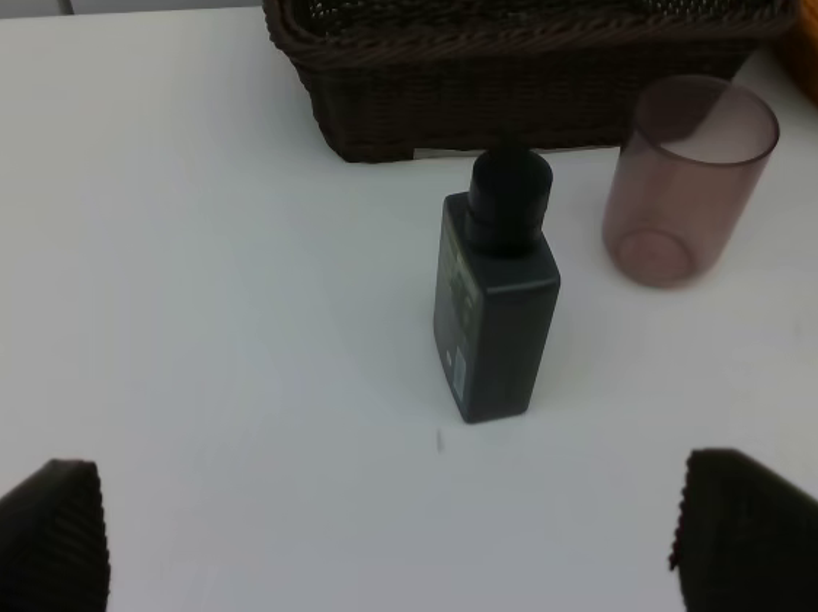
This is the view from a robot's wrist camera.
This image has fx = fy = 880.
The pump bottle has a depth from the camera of 36 centimetres.
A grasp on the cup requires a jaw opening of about 6 centimetres.
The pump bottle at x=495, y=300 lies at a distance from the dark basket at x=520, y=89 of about 19 centimetres.
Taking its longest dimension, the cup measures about 11 centimetres.
